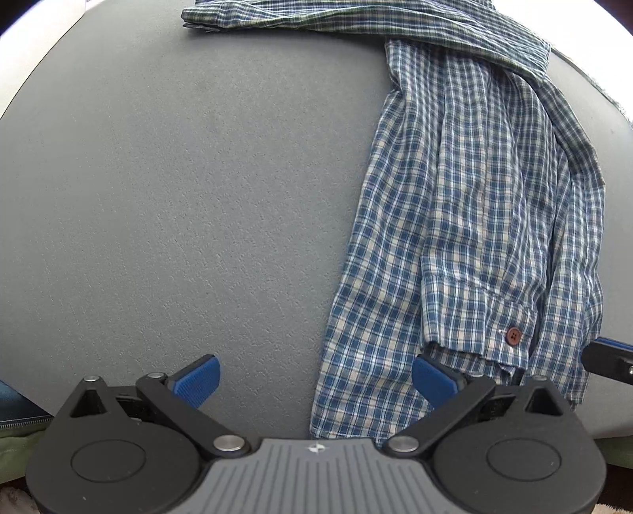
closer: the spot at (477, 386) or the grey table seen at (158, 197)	spot at (477, 386)
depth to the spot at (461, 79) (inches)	9.2
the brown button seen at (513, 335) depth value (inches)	8.3
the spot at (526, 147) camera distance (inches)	9.2
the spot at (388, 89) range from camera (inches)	9.9
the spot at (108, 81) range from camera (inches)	9.3
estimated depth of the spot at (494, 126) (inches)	9.3
